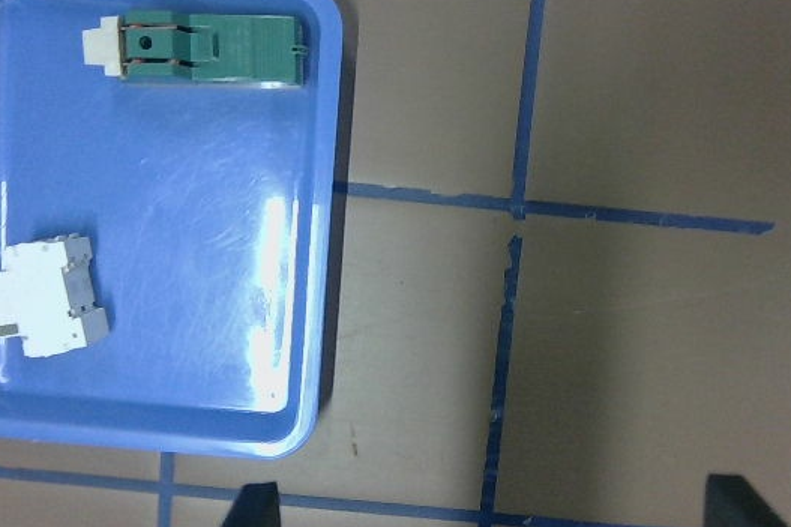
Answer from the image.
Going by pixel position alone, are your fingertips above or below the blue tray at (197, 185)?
below

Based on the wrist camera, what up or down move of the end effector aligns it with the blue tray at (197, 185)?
0.061 metres up

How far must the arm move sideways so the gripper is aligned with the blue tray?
0.182 metres to the left

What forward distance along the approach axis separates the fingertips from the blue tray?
~0.340 metres

